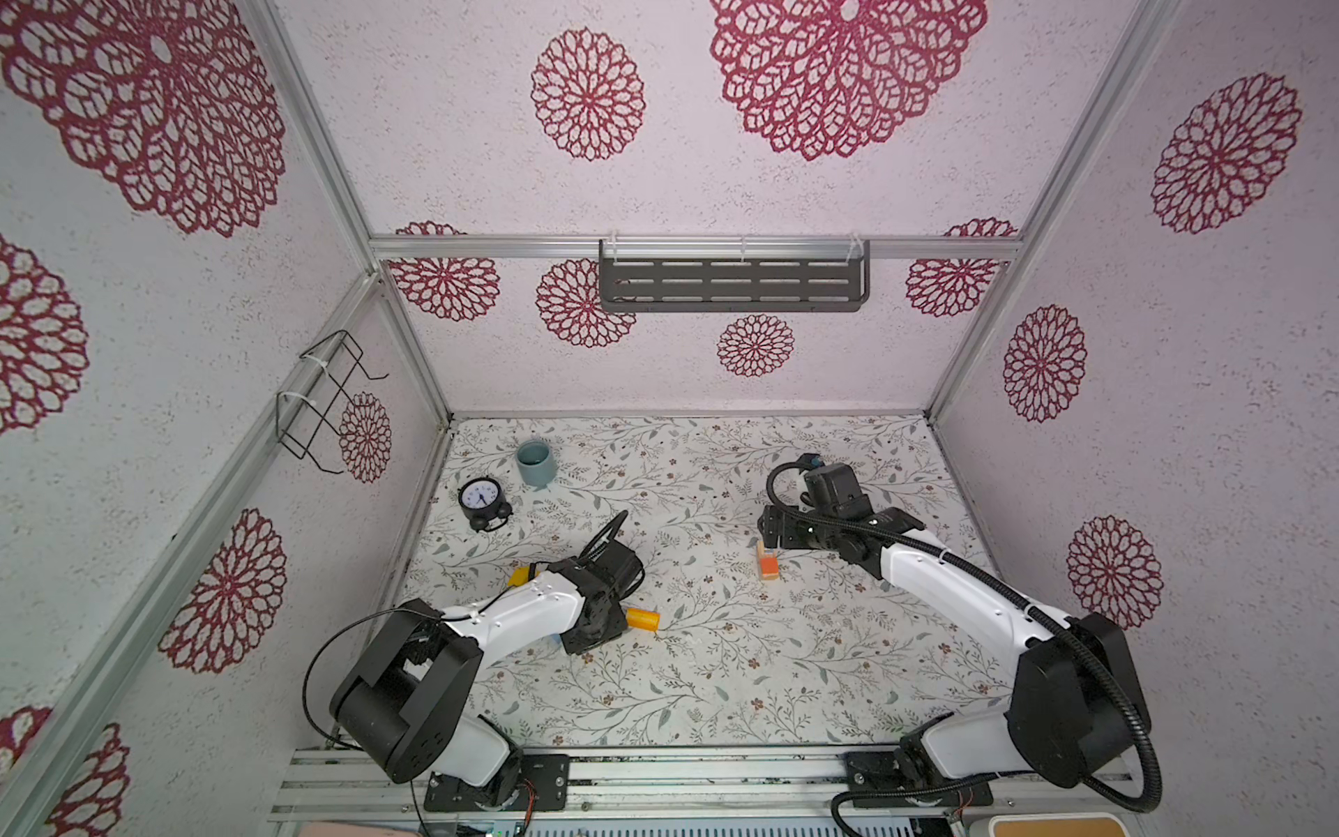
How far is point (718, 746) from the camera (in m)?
0.786
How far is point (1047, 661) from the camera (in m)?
0.426
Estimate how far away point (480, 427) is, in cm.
121.7
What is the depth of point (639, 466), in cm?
113.9
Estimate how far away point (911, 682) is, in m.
0.849
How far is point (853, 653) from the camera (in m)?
0.880
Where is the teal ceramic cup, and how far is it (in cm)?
(537, 459), 110.5 cm
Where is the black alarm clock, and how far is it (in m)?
(482, 499), 1.049 m
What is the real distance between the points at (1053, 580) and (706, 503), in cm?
63.3
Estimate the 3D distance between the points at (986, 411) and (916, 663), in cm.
55.4
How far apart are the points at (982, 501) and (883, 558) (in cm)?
68.6
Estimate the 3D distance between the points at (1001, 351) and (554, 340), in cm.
93.0
